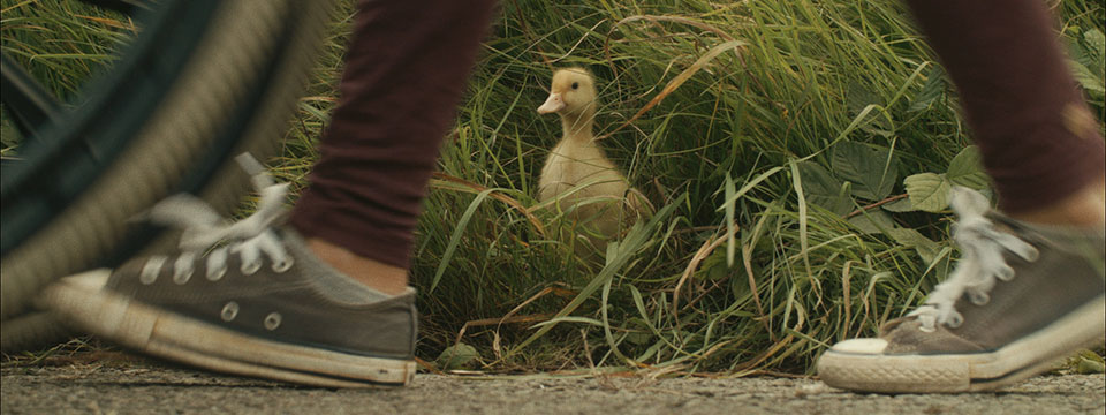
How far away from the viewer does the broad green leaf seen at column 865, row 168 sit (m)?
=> Approximately 1.512 m
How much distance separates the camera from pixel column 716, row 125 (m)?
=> Approximately 1.622 m
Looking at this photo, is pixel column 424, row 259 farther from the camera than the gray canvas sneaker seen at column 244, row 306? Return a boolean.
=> True
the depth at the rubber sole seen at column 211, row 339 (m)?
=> Approximately 1.013 m
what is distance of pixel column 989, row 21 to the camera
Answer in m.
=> Approximately 1.047 m
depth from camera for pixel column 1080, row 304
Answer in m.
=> Approximately 1.090 m
